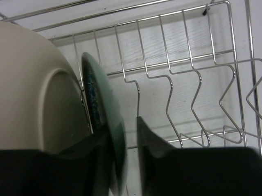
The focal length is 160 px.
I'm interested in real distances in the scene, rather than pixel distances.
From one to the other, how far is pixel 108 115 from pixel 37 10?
227 mm

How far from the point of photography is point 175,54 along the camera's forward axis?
9.27 inches

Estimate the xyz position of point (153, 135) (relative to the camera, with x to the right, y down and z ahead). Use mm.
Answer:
(13, 22, 97)

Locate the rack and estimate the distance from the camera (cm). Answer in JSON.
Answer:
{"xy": [169, 73], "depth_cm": 23.9}

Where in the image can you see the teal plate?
(98,102)

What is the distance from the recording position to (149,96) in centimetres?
24.5

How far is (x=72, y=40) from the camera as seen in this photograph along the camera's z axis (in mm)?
242

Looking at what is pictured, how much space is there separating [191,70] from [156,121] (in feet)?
0.303

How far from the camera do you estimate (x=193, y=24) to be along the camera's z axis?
0.751 feet

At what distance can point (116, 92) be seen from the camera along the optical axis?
0.812ft

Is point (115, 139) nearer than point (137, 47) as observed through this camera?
Yes

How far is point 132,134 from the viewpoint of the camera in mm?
254

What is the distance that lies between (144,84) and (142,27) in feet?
0.272

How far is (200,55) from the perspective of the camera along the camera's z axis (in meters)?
0.233

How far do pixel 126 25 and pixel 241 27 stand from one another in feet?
0.536

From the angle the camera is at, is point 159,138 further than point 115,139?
No

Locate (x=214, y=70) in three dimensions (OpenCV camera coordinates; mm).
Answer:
(121, -42, 235)

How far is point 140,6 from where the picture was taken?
8.98 inches
